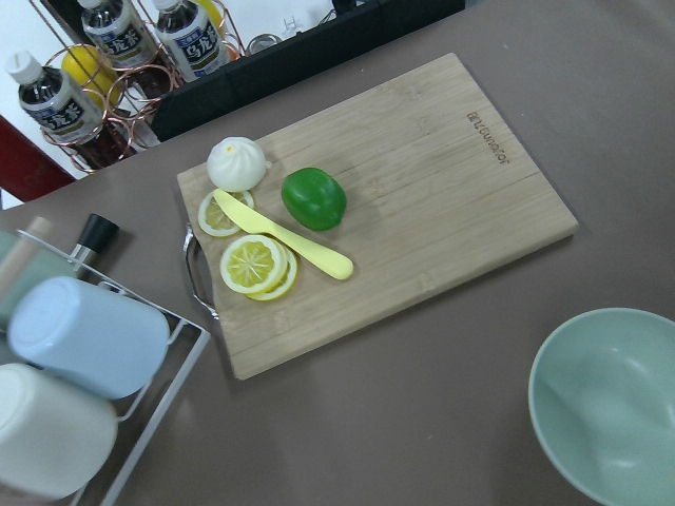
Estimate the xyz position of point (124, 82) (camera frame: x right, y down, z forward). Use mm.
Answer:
(-271, -220, 623)

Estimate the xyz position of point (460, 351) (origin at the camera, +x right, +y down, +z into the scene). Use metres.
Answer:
(0.103, 0.081, 0.414)

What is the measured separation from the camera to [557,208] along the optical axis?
17.19 inches

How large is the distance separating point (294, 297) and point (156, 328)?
0.12 metres

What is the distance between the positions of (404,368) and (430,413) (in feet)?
0.14

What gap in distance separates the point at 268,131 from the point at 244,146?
72 millimetres

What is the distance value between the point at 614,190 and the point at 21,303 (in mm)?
491

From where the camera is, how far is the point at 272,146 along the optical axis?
52.0 centimetres

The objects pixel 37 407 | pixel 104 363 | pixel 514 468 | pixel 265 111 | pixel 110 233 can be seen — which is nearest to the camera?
pixel 37 407

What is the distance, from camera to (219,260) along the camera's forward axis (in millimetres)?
475

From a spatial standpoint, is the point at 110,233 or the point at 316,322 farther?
the point at 110,233

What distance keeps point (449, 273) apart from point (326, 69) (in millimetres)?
292

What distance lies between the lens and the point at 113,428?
0.36 m

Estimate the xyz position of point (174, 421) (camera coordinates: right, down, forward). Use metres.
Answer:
(-0.143, 0.145, 0.430)

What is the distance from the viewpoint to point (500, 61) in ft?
1.74

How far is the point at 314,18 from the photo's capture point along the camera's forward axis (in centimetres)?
66.0

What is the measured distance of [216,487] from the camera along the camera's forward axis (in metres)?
0.40

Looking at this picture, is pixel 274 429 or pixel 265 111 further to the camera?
pixel 265 111

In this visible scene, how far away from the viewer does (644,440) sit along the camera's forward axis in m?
0.37

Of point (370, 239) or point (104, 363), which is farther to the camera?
point (370, 239)

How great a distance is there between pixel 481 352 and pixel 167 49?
1.532ft

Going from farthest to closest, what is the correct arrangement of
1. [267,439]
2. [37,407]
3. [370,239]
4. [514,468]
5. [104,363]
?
[370,239]
[267,439]
[514,468]
[104,363]
[37,407]

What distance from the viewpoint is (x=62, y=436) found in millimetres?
317
